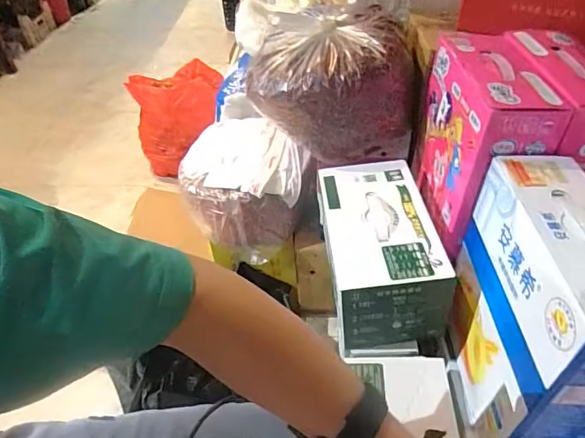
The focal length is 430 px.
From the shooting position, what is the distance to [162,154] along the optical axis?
5.387 ft

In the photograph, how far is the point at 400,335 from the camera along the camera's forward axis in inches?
25.44

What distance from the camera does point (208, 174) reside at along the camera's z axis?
1030 mm

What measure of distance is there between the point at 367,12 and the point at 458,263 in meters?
0.513

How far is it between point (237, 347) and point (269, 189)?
66.0 cm

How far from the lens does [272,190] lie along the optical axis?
952 millimetres

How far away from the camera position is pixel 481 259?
0.594 metres

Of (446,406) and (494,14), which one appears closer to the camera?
(446,406)

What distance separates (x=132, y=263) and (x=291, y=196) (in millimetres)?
693

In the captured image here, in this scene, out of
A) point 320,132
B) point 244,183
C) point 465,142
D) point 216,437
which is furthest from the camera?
point 244,183

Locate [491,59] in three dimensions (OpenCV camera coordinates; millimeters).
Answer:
(297, -238, 617)

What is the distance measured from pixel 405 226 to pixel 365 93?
24.3 centimetres

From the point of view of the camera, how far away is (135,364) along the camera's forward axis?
0.976 metres

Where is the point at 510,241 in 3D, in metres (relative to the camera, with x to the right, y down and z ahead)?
(0.260, 0.027, 0.498)

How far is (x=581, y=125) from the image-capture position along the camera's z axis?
522 millimetres

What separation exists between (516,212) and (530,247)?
0.151 feet

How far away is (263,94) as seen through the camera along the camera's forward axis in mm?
808

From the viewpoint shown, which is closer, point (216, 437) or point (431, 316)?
point (216, 437)

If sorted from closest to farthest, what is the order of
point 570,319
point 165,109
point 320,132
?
point 570,319 < point 320,132 < point 165,109

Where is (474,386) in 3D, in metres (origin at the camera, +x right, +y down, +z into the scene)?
(0.256, 0.234, 0.593)

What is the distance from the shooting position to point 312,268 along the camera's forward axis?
41.18 inches

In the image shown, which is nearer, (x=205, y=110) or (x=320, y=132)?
(x=320, y=132)

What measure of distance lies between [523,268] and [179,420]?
42.1 centimetres
